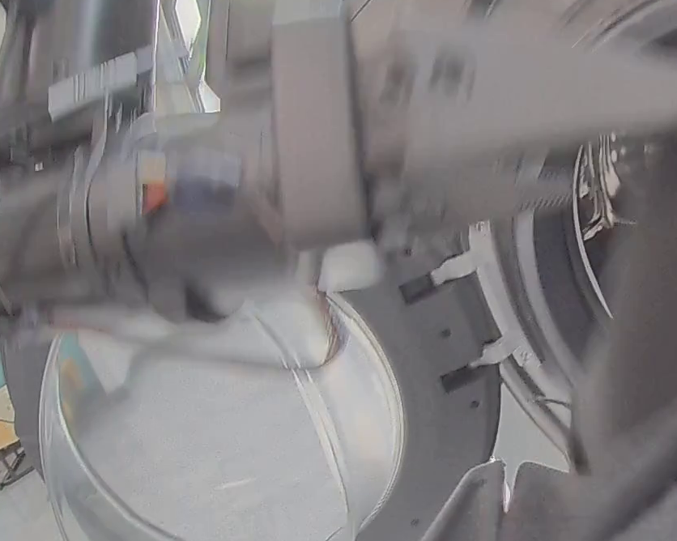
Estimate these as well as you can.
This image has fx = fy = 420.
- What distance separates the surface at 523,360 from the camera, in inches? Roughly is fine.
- Around 13 in.
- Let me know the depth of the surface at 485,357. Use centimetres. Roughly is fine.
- Close to 31 cm.
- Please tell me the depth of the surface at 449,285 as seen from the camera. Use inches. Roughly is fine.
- The depth is 12 in.
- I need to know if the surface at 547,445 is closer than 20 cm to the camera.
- No
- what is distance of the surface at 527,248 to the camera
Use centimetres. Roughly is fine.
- 26 cm, roughly.
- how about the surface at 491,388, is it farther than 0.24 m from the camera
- Yes
